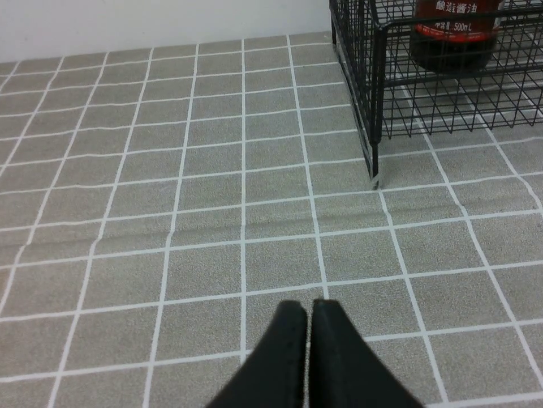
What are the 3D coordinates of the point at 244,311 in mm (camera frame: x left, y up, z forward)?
(15, -60, 287)

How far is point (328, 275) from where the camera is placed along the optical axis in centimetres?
29.9

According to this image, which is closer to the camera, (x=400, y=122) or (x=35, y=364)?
(x=35, y=364)

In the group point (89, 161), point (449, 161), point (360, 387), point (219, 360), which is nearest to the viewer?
point (360, 387)

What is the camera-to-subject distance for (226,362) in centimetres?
26.4

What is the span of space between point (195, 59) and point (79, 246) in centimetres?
27.4

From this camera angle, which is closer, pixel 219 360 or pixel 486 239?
pixel 219 360

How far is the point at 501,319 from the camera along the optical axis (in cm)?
26.4

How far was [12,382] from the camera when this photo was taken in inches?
10.62

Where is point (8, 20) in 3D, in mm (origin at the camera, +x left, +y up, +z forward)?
(275, 192, 555)

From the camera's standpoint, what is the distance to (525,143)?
374 mm

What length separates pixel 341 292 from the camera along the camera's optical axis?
28.9 cm

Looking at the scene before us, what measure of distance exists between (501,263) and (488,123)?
148mm

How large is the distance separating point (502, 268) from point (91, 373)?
0.761 ft

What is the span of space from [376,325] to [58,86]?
413mm

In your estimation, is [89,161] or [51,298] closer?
[51,298]

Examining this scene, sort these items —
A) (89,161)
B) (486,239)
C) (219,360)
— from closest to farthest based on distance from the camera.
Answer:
(219,360), (486,239), (89,161)

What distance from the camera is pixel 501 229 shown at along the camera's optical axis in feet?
1.02

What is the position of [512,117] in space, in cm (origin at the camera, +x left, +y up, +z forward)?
(-19.1, 6.9, 40.0)

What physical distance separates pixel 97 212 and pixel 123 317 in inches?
4.08

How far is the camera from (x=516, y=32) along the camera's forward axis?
50.1cm

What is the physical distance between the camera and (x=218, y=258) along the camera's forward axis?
320 millimetres

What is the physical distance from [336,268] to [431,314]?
2.40 inches
